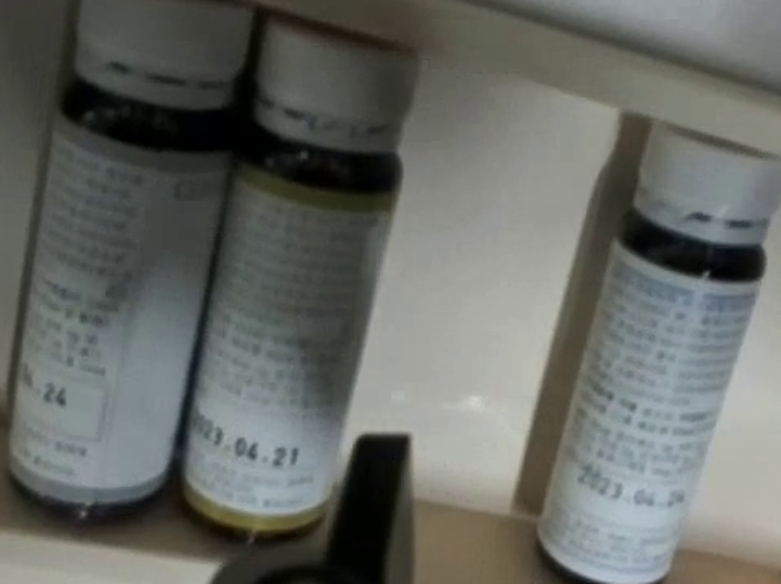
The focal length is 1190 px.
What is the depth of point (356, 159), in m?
0.164
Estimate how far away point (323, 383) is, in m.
0.177
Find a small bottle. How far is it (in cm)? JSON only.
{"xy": [151, 119], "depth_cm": 15.7}
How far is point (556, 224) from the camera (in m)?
0.193
